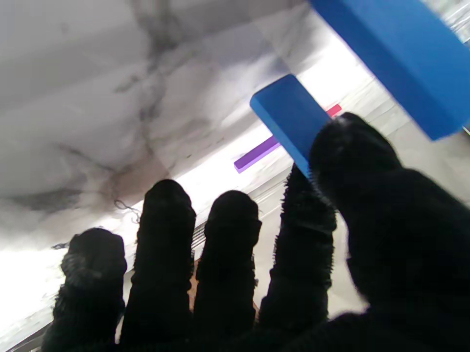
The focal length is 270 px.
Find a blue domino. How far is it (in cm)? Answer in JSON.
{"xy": [284, 105], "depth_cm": 9.6}
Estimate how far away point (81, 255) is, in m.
0.097
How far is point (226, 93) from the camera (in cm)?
8.3
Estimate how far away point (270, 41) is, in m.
0.071
